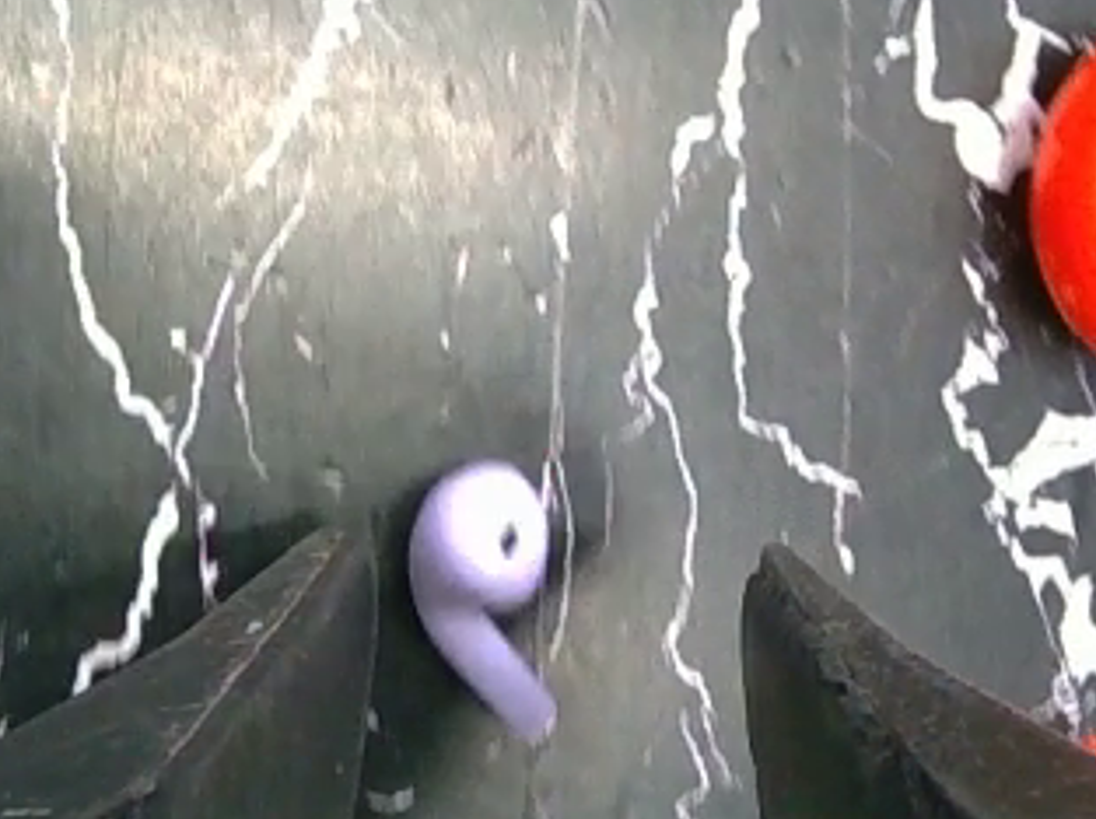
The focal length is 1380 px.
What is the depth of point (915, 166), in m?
0.18
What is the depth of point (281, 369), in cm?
14.8
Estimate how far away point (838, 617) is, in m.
0.12
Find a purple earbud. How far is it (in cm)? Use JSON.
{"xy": [477, 533], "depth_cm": 15.0}
